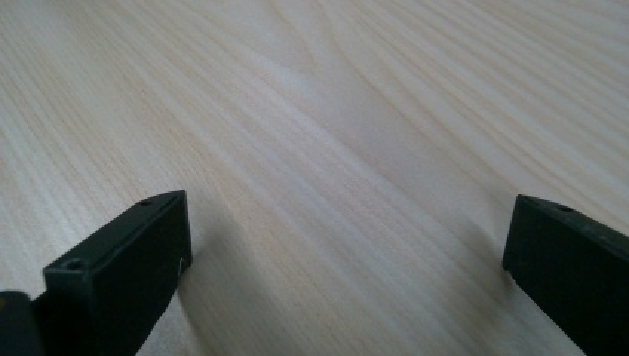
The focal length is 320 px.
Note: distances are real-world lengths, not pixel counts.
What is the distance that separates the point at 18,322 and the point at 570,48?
0.189 metres

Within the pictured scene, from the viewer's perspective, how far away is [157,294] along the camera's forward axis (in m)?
0.068

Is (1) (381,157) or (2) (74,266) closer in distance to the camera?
(2) (74,266)

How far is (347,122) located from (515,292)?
76 millimetres

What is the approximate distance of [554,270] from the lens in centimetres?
7.0

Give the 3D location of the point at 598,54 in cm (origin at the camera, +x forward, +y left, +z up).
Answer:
(13.3, -11.8, 5.1)

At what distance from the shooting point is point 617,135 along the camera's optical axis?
11.7 centimetres

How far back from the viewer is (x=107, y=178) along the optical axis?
106mm

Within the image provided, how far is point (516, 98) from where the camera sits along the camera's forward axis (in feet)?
0.404

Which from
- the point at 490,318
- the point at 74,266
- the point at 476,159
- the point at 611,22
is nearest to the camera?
the point at 74,266

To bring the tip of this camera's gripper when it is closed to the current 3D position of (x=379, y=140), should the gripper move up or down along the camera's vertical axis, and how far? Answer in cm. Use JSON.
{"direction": "up", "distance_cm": 2.0}

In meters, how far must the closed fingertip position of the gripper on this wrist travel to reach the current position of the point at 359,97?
0.039

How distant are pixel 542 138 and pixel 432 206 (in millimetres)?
51

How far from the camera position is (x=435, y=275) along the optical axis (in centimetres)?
9.6

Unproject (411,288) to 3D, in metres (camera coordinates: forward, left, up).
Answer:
(0.095, -0.029, -0.033)

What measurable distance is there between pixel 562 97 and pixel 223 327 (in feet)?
0.479

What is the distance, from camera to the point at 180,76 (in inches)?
4.85

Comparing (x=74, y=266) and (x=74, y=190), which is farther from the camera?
(x=74, y=190)

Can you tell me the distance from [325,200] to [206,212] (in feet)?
0.124

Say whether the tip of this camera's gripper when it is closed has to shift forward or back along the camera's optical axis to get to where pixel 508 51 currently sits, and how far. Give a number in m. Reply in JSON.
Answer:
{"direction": "forward", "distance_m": 0.020}

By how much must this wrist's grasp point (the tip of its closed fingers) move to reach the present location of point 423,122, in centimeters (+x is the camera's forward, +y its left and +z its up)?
(0.6, -3.1, 2.7)

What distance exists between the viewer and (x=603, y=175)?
0.364ft

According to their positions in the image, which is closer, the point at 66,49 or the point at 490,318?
the point at 490,318

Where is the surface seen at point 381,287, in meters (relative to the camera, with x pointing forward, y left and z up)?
(0.095, -0.020, -0.032)

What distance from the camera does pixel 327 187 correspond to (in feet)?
0.350

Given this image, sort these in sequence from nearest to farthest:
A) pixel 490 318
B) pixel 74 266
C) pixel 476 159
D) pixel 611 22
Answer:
pixel 74 266
pixel 490 318
pixel 476 159
pixel 611 22
